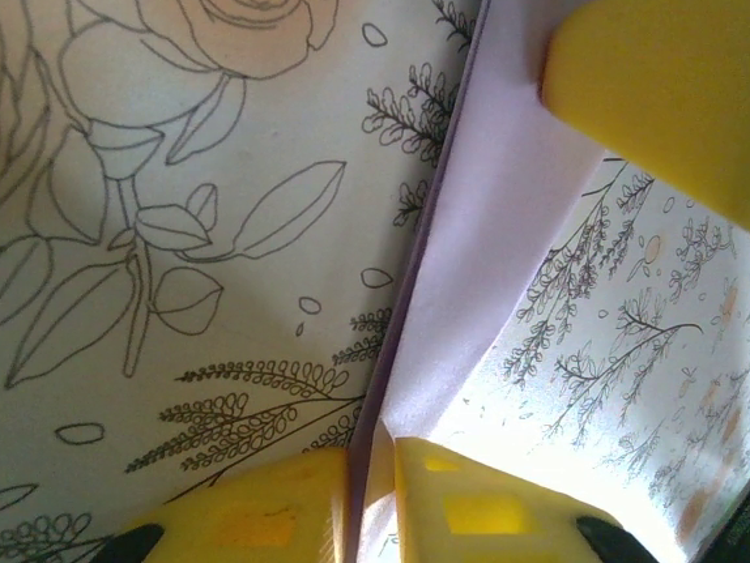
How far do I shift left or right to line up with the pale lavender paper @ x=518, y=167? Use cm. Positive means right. +2.8
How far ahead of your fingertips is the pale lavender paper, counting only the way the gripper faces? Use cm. 2.5
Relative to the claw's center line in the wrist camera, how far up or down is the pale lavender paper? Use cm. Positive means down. -4.9
